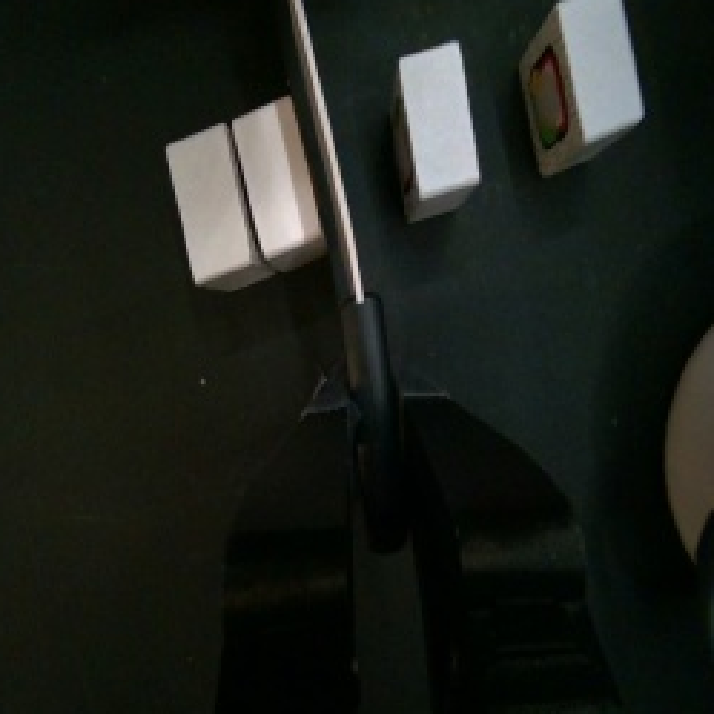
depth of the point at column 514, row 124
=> Somewhere near 7.9in.
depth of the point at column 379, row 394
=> Somewhere near 4.7in.
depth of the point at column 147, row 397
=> Somewhere near 7.9in.
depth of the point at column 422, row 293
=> Somewhere near 7.9in.
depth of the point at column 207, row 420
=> Somewhere near 7.9in.
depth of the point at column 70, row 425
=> Somewhere near 7.9in.
